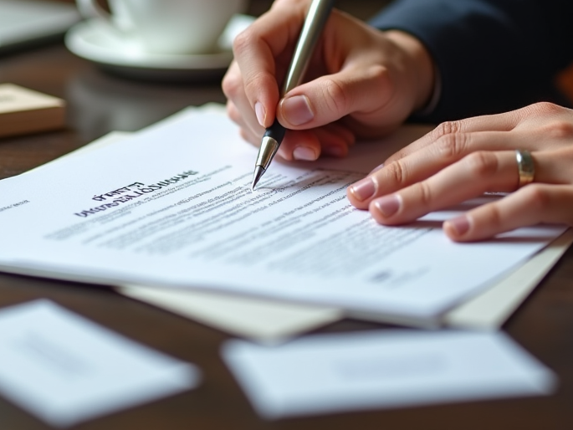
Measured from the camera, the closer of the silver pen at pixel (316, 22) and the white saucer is the silver pen.
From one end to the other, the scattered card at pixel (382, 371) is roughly 0.109 metres.
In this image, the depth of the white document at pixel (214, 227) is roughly 0.602 metres.
